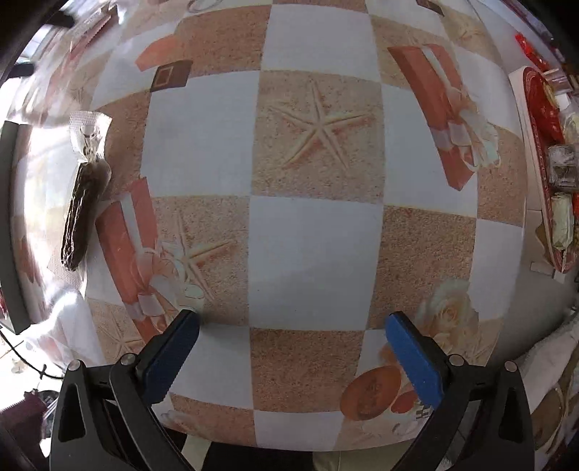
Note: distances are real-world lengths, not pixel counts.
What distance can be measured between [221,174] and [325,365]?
0.129m

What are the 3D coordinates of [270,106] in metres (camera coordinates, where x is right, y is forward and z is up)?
(-0.010, 0.102, 0.076)

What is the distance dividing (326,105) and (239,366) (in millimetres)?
165

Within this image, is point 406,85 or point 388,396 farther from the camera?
point 388,396

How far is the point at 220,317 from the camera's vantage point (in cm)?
12.2

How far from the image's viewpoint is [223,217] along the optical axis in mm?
113

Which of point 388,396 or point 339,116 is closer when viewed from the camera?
point 339,116

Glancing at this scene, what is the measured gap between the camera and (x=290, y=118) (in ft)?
0.338

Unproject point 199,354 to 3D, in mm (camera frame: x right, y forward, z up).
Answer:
(-60, 127, -71)

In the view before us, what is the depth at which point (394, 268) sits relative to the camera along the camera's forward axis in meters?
0.117

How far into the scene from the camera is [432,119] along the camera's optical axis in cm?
10.1

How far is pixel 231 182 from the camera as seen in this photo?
10.9 cm

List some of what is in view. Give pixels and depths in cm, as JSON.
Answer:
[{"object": "table", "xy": [315, 250], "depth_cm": 11.5}]

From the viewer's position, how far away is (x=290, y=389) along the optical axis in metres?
0.132

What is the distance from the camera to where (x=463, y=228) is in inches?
4.43

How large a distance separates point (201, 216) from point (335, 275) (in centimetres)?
7.9

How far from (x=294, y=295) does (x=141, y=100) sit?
16.1cm
